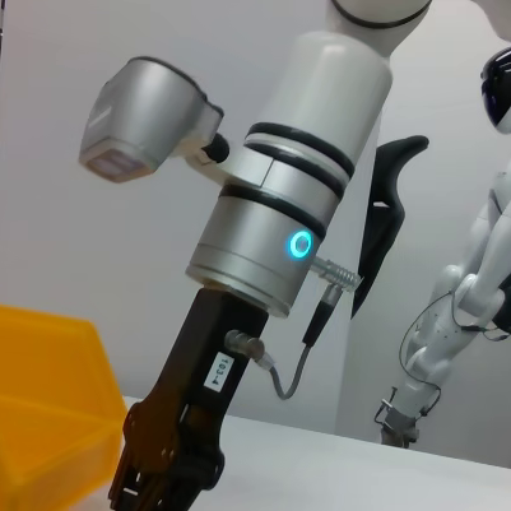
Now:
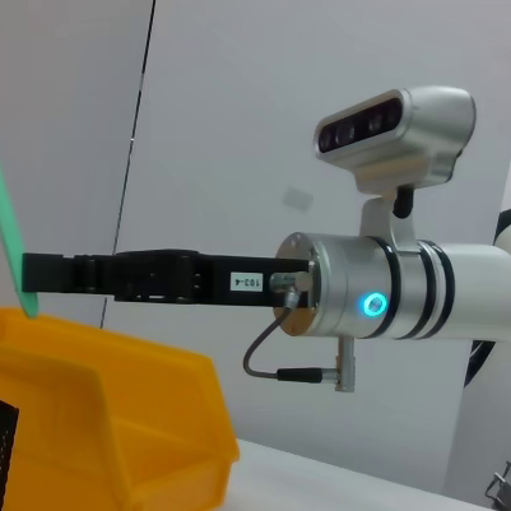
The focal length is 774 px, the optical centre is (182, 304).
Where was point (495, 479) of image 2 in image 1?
[382, 405]
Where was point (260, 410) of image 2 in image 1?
[153, 366]
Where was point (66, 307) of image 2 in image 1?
out of view
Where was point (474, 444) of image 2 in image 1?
[362, 373]
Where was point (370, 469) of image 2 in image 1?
[265, 415]
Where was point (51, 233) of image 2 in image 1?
out of view
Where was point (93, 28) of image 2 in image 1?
out of view
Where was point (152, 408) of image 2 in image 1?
[34, 381]
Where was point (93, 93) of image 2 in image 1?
out of view
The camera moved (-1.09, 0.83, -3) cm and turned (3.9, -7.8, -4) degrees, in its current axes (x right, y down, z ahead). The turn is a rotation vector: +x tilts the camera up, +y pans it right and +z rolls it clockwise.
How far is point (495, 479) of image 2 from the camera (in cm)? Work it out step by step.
In image 1: (382, 405)
Lens distortion: small
With the camera's turn undone = (382, 405) rotated by (-3.9, 7.8, 4) degrees = (492, 484)
Parallax in y = 484 - 479 = 5 px, too small to triangulate
Depth by eye ≈ 192.9 cm
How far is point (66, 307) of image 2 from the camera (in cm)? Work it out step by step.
In image 1: out of view, so can't triangulate
Depth by eye ≈ 82.4 cm
